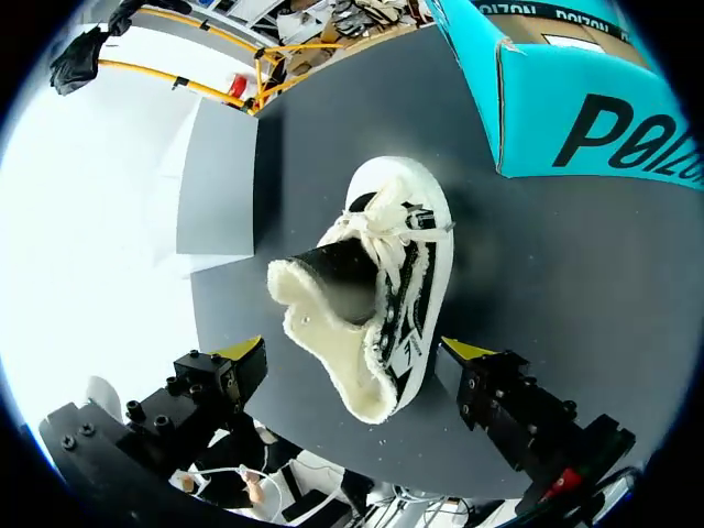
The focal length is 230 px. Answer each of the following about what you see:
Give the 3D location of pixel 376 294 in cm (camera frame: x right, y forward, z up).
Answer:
(1.5, 14.5, -2.1)

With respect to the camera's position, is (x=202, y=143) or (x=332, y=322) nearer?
(x=332, y=322)

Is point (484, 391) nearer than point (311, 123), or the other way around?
point (484, 391)

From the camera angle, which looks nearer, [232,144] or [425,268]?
[425,268]

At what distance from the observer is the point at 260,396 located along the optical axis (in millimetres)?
388

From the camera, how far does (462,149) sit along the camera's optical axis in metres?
0.192

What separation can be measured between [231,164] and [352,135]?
0.224 m

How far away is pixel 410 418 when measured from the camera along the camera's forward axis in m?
0.219

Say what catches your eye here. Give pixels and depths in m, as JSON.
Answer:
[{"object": "grey sheet", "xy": [220, 176], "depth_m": 0.321}]

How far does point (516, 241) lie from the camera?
168 mm

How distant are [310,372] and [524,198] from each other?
13.21 inches

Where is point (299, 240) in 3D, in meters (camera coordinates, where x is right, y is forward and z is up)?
(-0.073, 0.310, 0.028)

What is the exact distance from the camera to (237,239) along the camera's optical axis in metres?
0.347

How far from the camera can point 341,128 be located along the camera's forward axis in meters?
0.272

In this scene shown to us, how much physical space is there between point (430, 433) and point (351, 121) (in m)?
0.399

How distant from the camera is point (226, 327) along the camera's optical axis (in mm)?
447

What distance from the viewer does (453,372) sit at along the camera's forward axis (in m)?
0.085

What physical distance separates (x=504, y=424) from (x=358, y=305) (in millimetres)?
101
